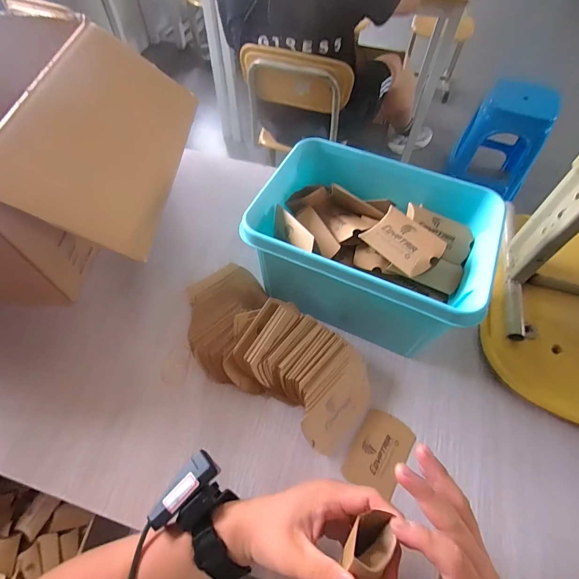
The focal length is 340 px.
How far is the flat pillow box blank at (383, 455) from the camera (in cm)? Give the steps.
Opposite edges: (393, 416), (362, 485)
Real size ≈ 9.0 cm
Size in the image = √((393 - 362)² + (485 - 416)²) = 76 px
Depth = focal length · real size / size in the image = 340 · 9.0 / 76 = 40.3 cm
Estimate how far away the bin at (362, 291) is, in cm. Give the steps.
Opposite edges: (241, 218), (491, 295)
Real size ≈ 35.3 cm
Size in the image = √((491 - 241)² + (295 - 218)²) = 262 px
Depth = focal length · real size / size in the image = 340 · 35.3 / 262 = 45.8 cm
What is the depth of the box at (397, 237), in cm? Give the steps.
Opposite edges: (380, 219), (435, 263)
Real size ≈ 8.2 cm
Size in the image = √((435 - 380)² + (263 - 219)²) = 70 px
Depth = focal length · real size / size in the image = 340 · 8.2 / 70 = 39.8 cm
